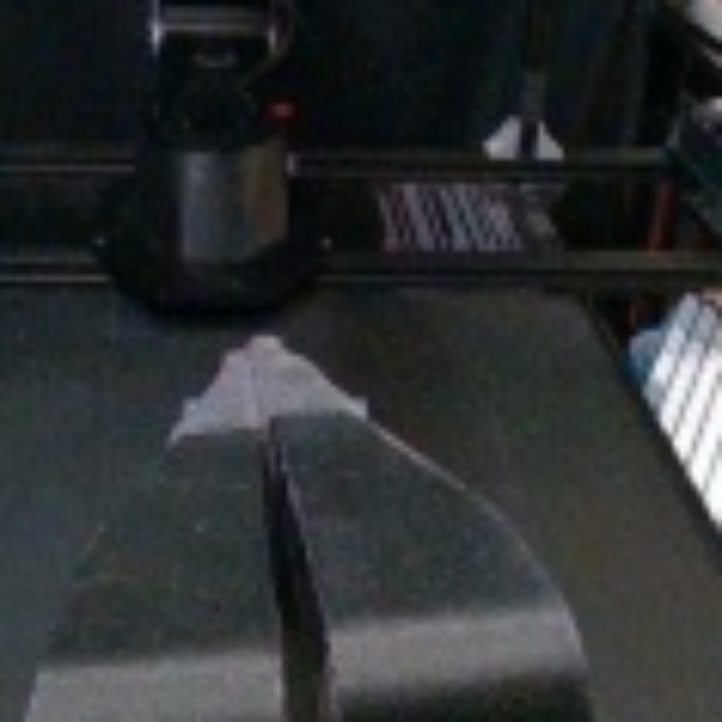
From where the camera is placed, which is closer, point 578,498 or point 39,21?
point 578,498

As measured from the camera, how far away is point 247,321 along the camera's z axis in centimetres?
74.0

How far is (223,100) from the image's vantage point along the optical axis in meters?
0.71

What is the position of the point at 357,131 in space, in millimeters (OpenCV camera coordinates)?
(-5, -176, 976)

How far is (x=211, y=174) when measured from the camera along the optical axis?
0.71 meters

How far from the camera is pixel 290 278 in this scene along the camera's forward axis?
755 millimetres

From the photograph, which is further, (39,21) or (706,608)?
(39,21)

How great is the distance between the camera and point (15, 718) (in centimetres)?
48.1

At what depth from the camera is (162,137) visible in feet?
2.35

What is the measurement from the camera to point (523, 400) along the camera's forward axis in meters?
0.70

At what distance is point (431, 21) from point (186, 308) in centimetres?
37.0

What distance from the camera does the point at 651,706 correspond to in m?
0.54

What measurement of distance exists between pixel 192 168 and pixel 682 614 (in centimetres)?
39.7

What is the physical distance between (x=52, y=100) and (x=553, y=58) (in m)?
0.51

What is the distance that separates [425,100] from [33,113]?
40.0 centimetres

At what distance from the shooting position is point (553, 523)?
2.048 ft

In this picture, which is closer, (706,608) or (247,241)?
(706,608)

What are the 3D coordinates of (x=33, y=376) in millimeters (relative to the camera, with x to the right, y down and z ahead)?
(-235, 9, 667)

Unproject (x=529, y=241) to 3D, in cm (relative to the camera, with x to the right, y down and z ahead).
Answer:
(14.4, -8.0, 86.1)

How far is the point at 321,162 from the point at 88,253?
0.26m

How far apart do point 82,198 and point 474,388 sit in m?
0.38
